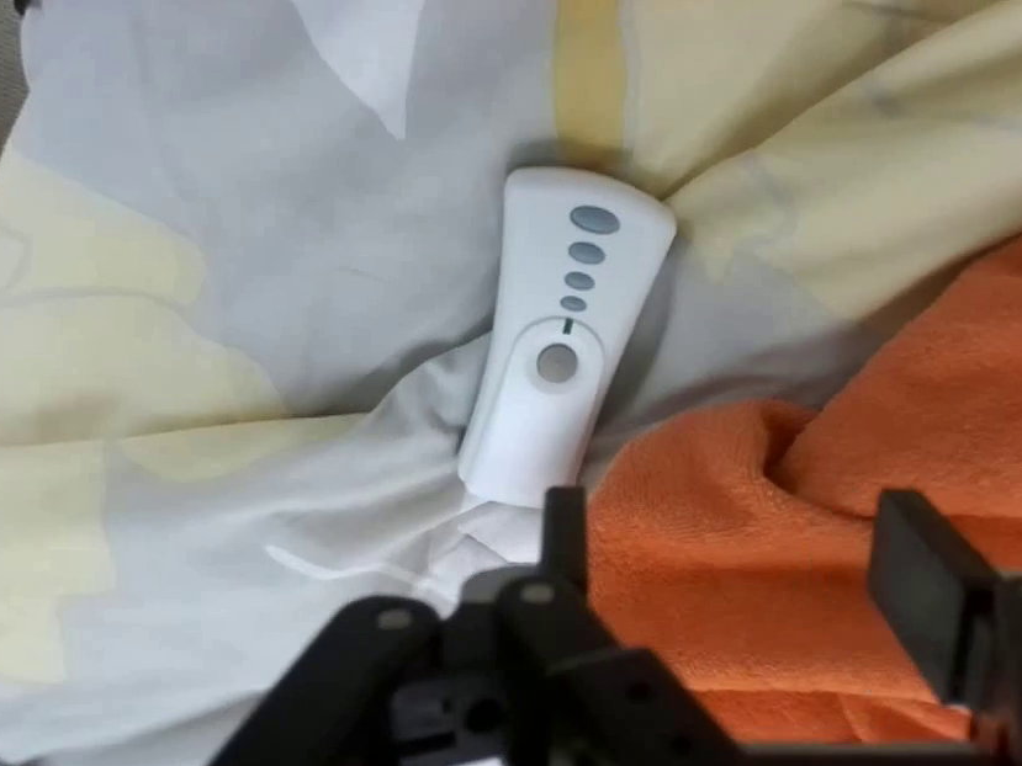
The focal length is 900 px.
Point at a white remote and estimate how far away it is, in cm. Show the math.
Location: (566, 338)
Opposite edges: (538, 507), (596, 175)
Apparent size = √((596 − 538)² + (507 − 175)²) = 337 px
Physical size ≈ 12.9 cm
Depth = focal length × physical size / apparent size = 900 × 12.9 / 337 = 34.5 cm
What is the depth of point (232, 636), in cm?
39.2
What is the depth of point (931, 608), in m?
0.14
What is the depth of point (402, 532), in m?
0.37
